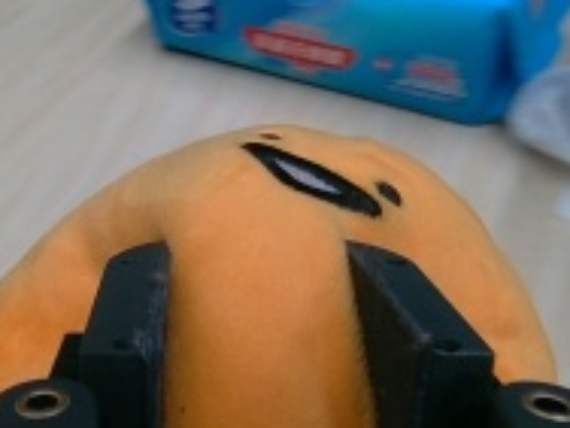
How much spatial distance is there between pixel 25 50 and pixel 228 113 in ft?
0.474

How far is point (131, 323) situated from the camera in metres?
0.077

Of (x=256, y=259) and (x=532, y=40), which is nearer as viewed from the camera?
(x=256, y=259)

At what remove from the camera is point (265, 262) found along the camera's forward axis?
0.102 m

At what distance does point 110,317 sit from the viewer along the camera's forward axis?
79 millimetres

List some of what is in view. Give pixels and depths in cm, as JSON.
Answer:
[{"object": "orange plush toy", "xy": [313, 214], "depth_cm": 12.0}]

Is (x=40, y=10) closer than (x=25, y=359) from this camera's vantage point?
No

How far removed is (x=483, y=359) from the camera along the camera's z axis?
0.252ft

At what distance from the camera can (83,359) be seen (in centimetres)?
7.1

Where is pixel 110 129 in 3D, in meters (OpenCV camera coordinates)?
(-0.091, -0.044, 0.338)

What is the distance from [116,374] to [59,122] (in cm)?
29.7

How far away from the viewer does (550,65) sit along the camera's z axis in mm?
351

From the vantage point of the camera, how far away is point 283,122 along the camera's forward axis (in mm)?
340

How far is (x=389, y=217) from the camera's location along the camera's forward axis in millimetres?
137

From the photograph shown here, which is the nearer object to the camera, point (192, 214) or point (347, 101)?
point (192, 214)

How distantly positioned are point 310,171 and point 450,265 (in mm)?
33

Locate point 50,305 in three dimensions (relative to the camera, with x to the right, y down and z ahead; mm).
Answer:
(-43, 16, 114)

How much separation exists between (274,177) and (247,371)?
4.8 centimetres
